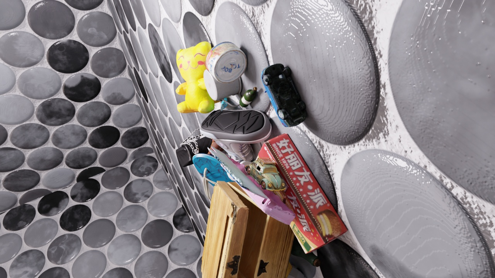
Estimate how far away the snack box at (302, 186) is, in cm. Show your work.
Endpoints: (268, 140), (327, 243)
Physical size ≈ 25.3 cm
Size in pixels = √((327 - 268)² + (243 - 140)²) = 119 px
Focal length ≈ 350 px
Depth = focal length × physical size / size in pixels = 350 × 25.3 / 119 = 74.4 cm
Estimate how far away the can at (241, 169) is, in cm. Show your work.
Endpoints: (230, 158), (250, 179)
Physical size ≈ 8.5 cm
Size in pixels = √((250 - 230)² + (179 - 158)²) = 29 px
Depth = focal length × physical size / size in pixels = 350 × 8.5 / 29 = 102.6 cm
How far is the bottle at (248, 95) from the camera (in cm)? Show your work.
Endpoints: (256, 87), (241, 106)
Physical size ≈ 5.7 cm
Size in pixels = √((256 - 241)² + (106 - 87)²) = 24 px
Depth = focal length × physical size / size in pixels = 350 × 5.7 / 24 = 83.1 cm
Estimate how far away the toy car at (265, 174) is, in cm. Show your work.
Endpoints: (256, 159), (273, 190)
Physical size ≈ 7.3 cm
Size in pixels = √((273 - 256)² + (190 - 159)²) = 35 px
Depth = focal length × physical size / size in pixels = 350 × 7.3 / 35 = 73.0 cm
